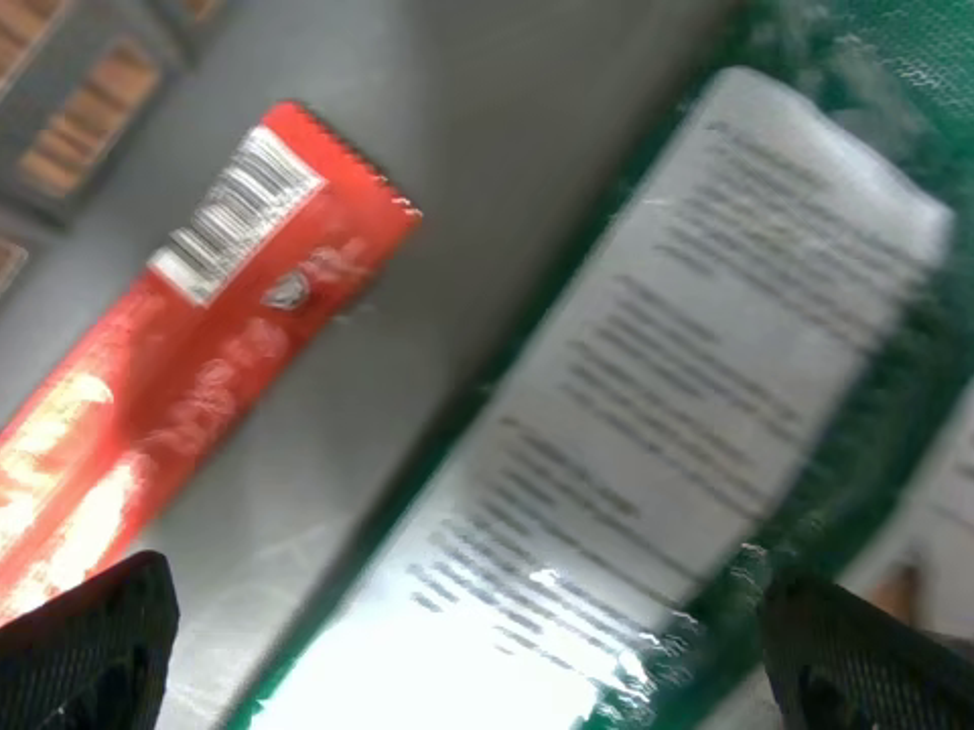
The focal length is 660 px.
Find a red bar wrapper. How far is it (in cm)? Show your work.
Position in the image: (153, 408)
Edges: (54, 371), (184, 481)
Size in the image = sqrt((184 - 54)^2 + (481 - 371)^2) = 170 px
Physical size ≈ 2.9 cm
Distance from the camera = focal length * physical size / size in the image = 660 * 2.9 / 170 = 11.3 cm
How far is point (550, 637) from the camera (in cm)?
12.0
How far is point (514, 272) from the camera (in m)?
0.129
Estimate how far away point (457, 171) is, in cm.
12.8
